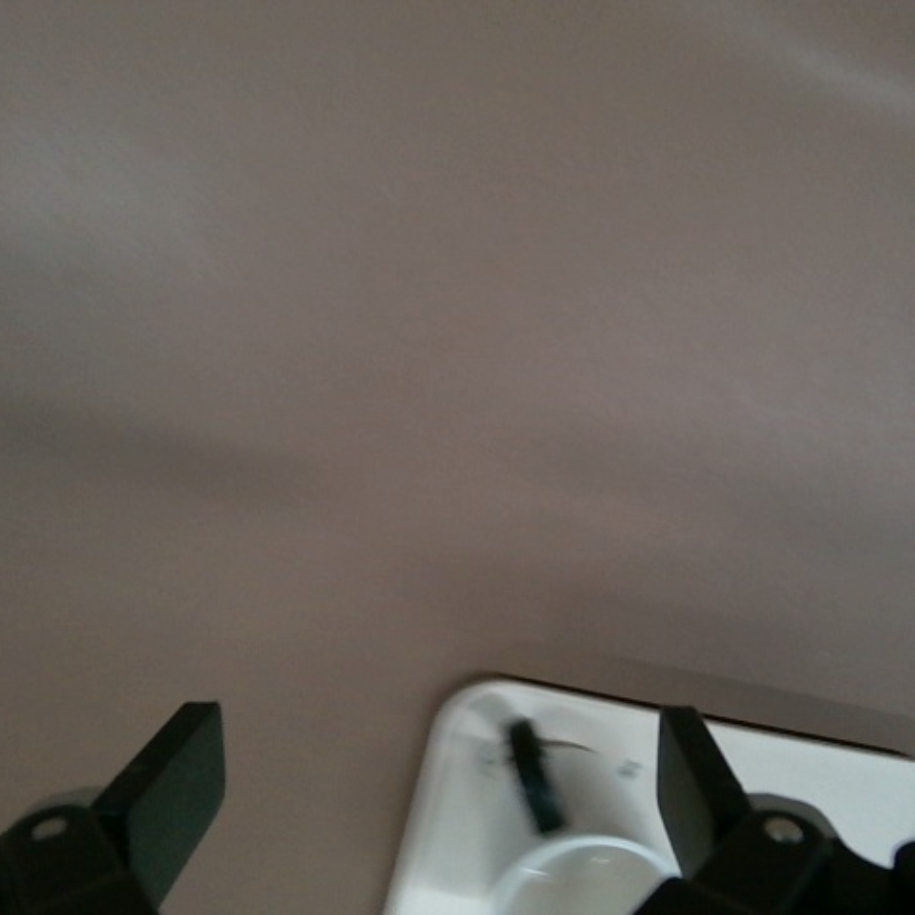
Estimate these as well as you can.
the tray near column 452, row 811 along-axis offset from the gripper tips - 0.226 m.
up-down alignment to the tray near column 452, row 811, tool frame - Down: 0.147 m.
